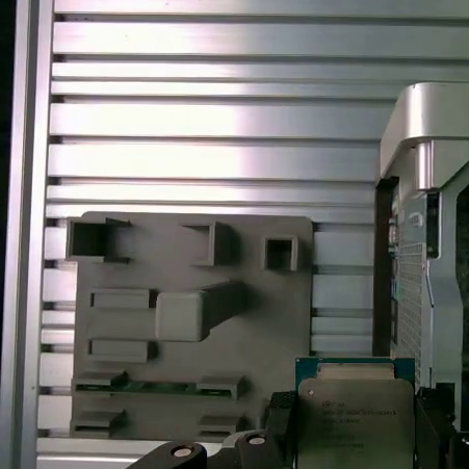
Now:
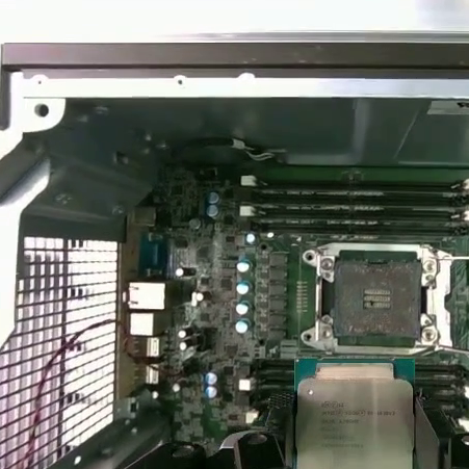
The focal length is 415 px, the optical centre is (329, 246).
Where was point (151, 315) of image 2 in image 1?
hidden
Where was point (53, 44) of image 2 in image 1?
out of view
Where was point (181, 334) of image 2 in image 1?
hidden
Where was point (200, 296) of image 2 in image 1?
hidden
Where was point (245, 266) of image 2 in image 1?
out of view
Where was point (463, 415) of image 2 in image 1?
out of view
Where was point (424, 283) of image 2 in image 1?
out of view
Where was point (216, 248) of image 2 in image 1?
hidden
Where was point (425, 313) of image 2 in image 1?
out of view
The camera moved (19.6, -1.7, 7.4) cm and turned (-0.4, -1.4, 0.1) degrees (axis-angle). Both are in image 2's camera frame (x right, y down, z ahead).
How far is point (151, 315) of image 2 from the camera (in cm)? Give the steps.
In image 1: hidden, so can't triangulate
Estimated depth ~ 26.3 cm
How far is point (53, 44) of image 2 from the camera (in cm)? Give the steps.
In image 1: out of view, so can't triangulate
Estimated depth ~ 14.1 cm
